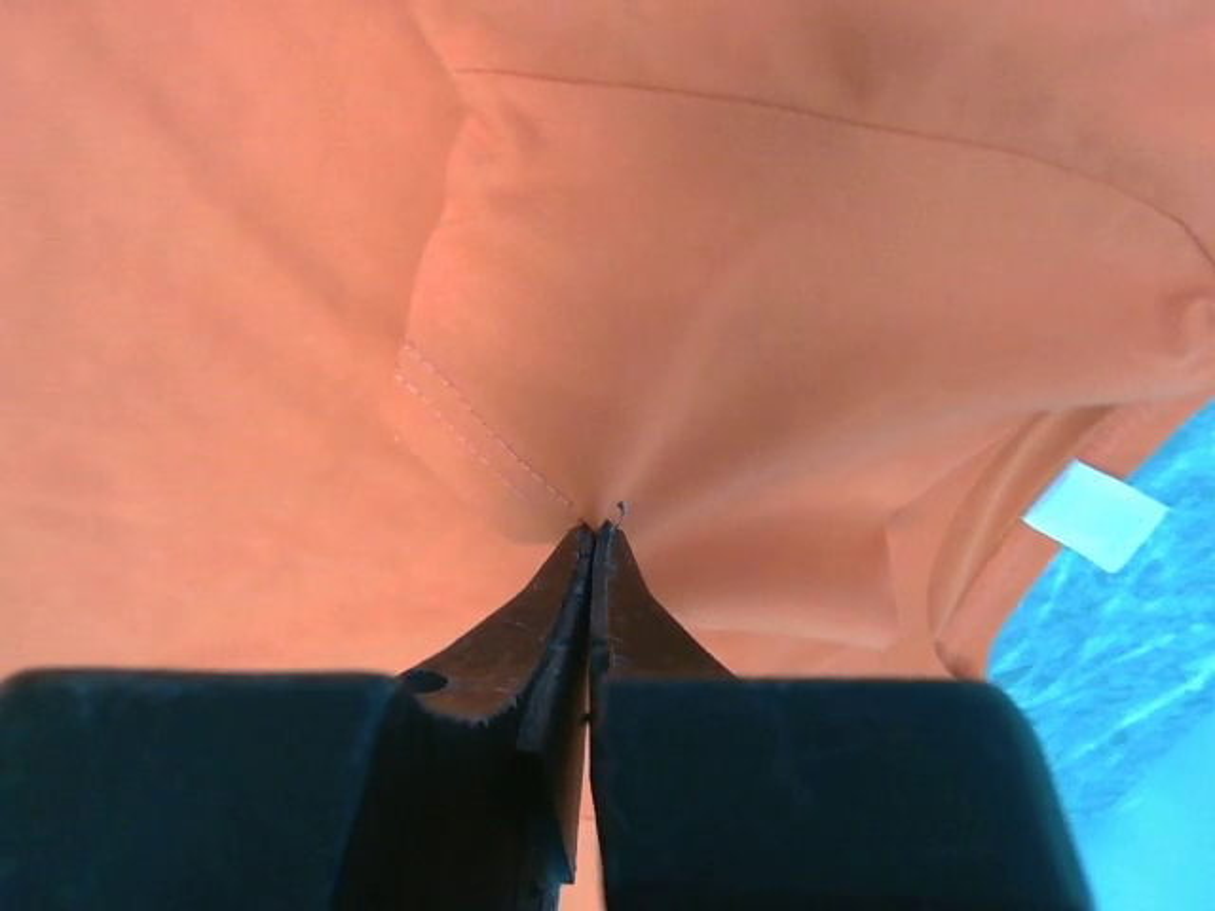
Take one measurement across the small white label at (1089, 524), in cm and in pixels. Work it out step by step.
Real size ≈ 2.6 cm
Opposite edges: (1074, 550), (1117, 478)
Size in the image = √((1117 − 1074)² + (550 − 478)²) = 84 px
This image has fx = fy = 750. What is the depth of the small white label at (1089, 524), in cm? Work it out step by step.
Distance from the camera = focal length × real size ÷ size in the image = 750 × 2.6 ÷ 84 = 23.2 cm
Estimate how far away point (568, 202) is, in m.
0.156
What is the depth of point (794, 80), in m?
0.153
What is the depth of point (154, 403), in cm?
16.2
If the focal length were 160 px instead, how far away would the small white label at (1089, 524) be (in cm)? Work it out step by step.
Distance from the camera = focal length × real size ÷ size in the image = 160 × 2.6 ÷ 84 = 5.0 cm
